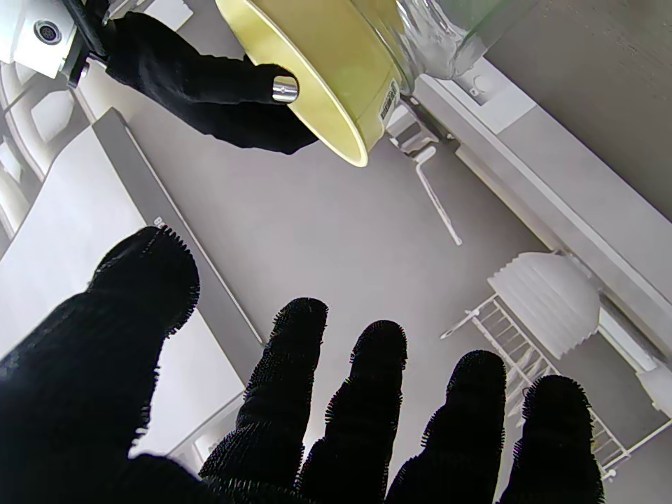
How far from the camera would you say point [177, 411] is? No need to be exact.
0.48 metres

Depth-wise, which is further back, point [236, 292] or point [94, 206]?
Point [94, 206]

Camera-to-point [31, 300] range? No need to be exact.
0.65 metres

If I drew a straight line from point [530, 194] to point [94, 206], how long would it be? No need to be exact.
0.61 metres

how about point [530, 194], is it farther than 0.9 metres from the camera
No

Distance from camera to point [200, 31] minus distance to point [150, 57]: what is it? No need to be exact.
0.37 metres

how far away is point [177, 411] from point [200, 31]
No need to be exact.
0.58 metres

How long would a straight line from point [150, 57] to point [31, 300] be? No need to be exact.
0.61 metres

